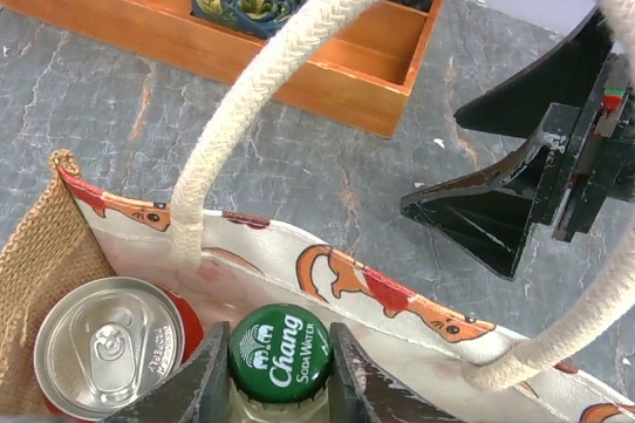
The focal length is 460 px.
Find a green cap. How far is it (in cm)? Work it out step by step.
Location: (279, 347)
Endpoints: (231, 353), (330, 353)
Size in the image = 330 - 231 = 99 px
Physical size ≈ 2.6 cm
Distance = focal length * physical size / size in the image = 460 * 2.6 / 99 = 12.1 cm
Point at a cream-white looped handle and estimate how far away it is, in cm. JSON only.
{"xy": [630, 13], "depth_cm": 7.6}
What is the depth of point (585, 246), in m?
0.34
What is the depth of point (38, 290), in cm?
15.6
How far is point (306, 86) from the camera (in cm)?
34.2
